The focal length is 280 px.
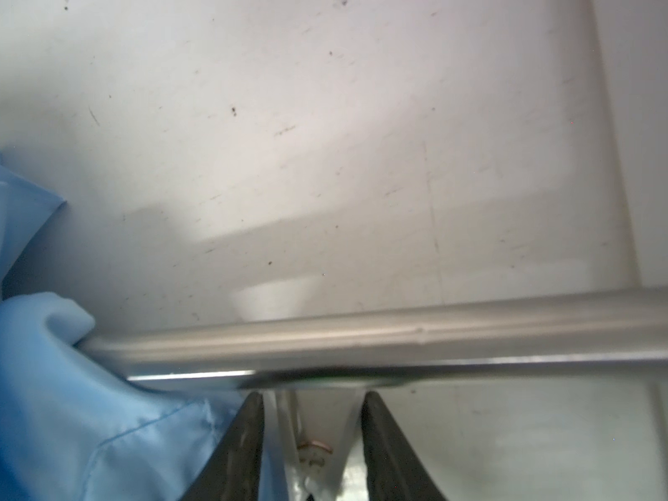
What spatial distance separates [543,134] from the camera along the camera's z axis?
89mm

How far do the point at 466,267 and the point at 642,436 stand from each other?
61mm

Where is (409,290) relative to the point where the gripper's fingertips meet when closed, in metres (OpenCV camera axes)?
(0.032, -0.038, 0.001)

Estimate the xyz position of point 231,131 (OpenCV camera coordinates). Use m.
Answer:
(-0.041, -0.044, 0.107)

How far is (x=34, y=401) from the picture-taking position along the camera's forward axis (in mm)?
68

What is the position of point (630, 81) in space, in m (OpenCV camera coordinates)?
(0.079, -0.043, 0.082)

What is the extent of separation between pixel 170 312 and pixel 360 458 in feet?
0.29

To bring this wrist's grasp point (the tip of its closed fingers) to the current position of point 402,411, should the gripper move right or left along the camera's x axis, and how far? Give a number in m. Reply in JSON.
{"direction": "right", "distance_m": 0.030}

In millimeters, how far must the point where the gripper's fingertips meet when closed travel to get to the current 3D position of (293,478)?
24

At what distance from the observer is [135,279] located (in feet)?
0.38

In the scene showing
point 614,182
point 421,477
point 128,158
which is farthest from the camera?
point 128,158

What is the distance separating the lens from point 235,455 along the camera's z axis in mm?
66

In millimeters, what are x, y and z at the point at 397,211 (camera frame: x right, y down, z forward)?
(21, -12, 97)

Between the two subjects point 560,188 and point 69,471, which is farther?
point 560,188

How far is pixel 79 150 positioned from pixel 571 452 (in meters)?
0.21

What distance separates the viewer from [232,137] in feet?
0.35

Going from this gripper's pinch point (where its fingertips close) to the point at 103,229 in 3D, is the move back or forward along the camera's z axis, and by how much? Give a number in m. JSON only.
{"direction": "forward", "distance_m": 0.023}

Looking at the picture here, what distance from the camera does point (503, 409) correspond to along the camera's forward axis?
9.1 centimetres

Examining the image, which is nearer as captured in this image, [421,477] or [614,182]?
[421,477]

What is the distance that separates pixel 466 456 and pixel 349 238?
7.5 centimetres

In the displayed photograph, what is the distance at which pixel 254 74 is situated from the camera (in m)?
0.11

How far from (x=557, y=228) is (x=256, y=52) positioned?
117mm

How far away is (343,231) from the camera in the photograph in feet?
0.33

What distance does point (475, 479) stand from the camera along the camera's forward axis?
93 millimetres

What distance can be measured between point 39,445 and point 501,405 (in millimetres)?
131

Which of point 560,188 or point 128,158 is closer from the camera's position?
point 560,188

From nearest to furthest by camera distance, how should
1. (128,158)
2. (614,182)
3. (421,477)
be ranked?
(421,477)
(614,182)
(128,158)
